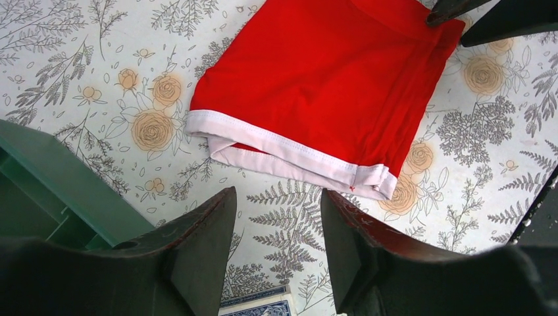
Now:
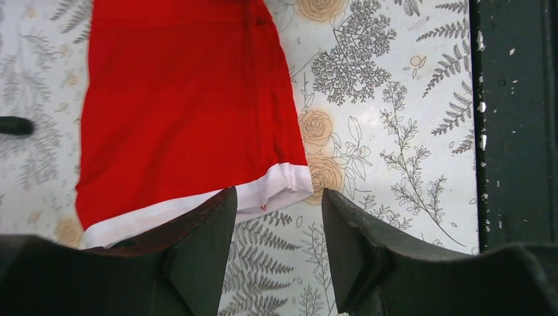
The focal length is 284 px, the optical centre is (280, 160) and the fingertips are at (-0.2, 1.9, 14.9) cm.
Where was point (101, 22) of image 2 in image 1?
out of view
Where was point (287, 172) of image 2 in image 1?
[384, 174]
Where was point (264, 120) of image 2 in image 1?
[392, 127]
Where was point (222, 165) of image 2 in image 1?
[336, 137]
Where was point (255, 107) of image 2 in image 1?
[390, 114]
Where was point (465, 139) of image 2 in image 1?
[504, 234]
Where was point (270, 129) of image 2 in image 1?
[391, 137]
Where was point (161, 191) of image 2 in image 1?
[272, 121]
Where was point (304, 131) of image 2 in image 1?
[410, 154]
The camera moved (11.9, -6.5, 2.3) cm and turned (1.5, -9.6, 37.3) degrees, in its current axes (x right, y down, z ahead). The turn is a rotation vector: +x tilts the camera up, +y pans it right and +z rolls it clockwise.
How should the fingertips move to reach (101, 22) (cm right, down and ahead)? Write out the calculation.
Same point in image 1: out of view, so can't triangulate
Depth by eye ≈ 25.3 cm
Right of the camera ≈ -16.2 cm
Down from the camera ≈ -12.6 cm
Offset = (right, down, depth) - fingertips = (-16.2, -12.6, 25.3) - (-0.2, 1.9, 14.9) = (-16.0, -14.5, 10.4) cm
Between the fingers? no
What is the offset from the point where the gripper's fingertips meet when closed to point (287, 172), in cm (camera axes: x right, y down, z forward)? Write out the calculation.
Same point in image 1: (384, 174)
Lens distortion: small
Without the rotation = (384, 174) rotated by (-1.5, 9.6, -37.3) degrees = (427, 96)
Disparity in x = 427 - 287 = 140 px
Pixels from centre = 427 - 280 = 147 px
Depth = (focal length × move right - pixels from centre × move ahead) / disparity = (284 × 11.9 - 147 × 2.3) / 140 = (3379.6 - 338.1) / 140 = 3041.5 / 140 = 21.7 cm
Right of the camera = (x - centre x) × depth / focal length = (287 - 280) × 21.7 / 284 = 0.5 cm
Down from the camera = (y - centre y) × depth / focal length = (172 - 160) × 21.7 / 284 = 0.9 cm
Offset = (right, down, depth) - fingertips = (0.5, 0.9, 21.7) - (-0.2, 1.9, 14.9) = (0.7, -1.0, 6.8) cm
Between the fingers? no
